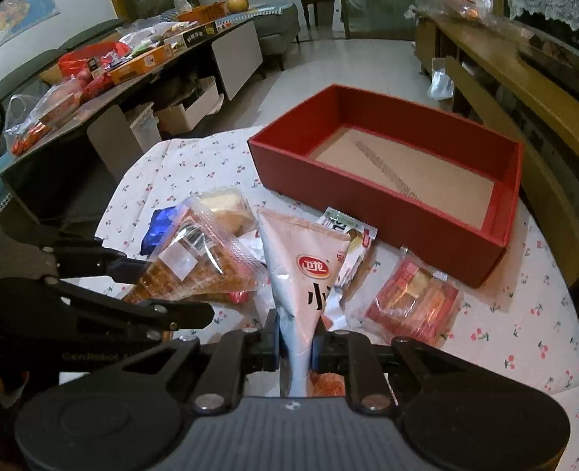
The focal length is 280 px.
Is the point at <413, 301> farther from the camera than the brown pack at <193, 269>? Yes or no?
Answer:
Yes
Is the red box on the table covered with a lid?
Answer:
No, the red box is open at the top.
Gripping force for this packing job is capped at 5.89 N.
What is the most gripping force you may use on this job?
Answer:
5.89 N
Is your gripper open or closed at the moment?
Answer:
It looks closed around a white and orange package.
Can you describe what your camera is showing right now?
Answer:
My black gripper is over a table with a white cloth patterned in small red and dark shapes, where several packaged items lie near an open red box, with more goods on surfaces in the background.
